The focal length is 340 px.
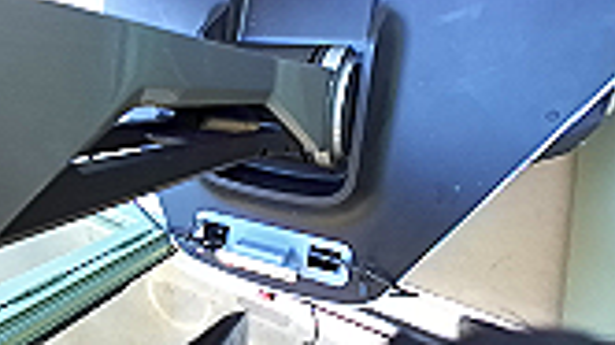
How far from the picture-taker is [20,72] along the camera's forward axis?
96mm

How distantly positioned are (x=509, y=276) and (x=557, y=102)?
40.7 cm

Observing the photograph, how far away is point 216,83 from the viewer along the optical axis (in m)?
0.185

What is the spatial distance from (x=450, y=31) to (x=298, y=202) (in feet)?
0.816

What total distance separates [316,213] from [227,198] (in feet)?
0.452

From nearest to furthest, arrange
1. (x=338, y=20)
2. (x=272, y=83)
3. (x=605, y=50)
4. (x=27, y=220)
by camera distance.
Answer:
(x=27, y=220) < (x=272, y=83) < (x=605, y=50) < (x=338, y=20)

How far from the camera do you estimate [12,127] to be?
97 mm

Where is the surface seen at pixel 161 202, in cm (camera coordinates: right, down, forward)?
(-22.7, 4.6, 51.9)

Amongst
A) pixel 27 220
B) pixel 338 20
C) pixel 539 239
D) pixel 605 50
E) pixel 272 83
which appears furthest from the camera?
pixel 539 239

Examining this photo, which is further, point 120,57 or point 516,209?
point 516,209

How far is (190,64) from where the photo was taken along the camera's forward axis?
0.534ft

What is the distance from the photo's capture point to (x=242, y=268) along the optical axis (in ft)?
1.562

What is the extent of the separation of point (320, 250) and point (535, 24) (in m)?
0.332

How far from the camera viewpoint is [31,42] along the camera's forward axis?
3.85 inches

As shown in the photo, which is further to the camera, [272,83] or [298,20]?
[298,20]

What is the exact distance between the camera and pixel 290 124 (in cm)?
28.0

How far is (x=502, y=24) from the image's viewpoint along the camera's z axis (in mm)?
335

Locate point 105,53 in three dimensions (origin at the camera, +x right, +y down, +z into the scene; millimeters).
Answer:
(-73, -43, 121)

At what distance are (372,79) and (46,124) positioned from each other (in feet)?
1.052

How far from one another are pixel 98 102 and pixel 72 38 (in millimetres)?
23

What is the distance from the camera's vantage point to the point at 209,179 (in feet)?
1.534

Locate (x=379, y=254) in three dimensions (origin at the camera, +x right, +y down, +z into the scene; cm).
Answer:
(8.4, 9.5, 38.9)

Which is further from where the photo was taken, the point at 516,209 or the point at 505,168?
the point at 516,209
